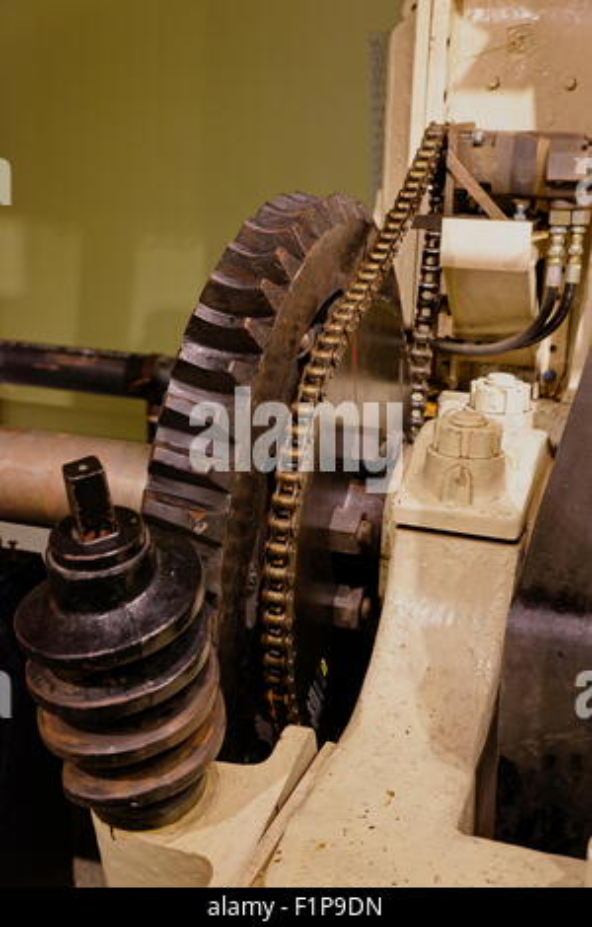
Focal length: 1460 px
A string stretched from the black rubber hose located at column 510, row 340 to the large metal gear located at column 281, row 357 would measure 0.69 m.
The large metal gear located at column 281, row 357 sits 1.67 m from the camera.
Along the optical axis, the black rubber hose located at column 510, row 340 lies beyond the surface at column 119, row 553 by 0.92 m.
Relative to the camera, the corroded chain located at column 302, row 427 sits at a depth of 1.66 m.
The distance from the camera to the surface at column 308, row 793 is 1.53 m.
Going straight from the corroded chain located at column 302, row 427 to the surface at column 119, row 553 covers 0.39 m.
